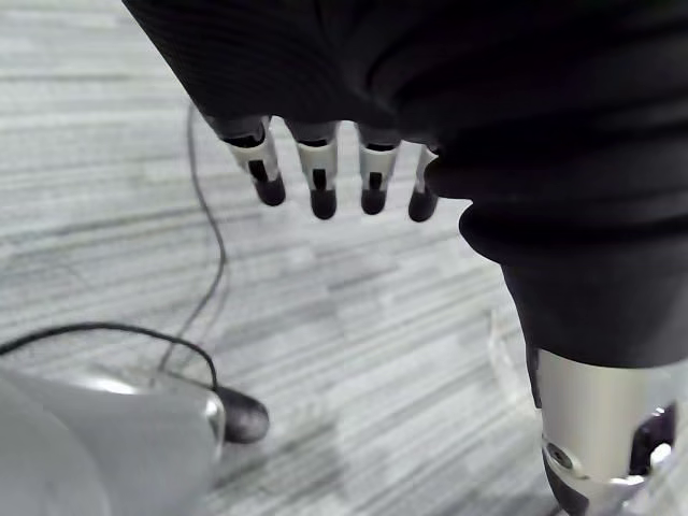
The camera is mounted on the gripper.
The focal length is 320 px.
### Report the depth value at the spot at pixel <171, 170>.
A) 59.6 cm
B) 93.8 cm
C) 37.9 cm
A

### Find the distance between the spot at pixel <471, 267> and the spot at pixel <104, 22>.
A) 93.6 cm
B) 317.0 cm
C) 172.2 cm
A

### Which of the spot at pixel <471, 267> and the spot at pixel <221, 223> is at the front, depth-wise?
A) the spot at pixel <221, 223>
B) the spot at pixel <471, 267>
A

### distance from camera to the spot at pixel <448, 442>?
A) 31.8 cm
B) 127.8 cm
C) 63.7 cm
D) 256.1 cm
C

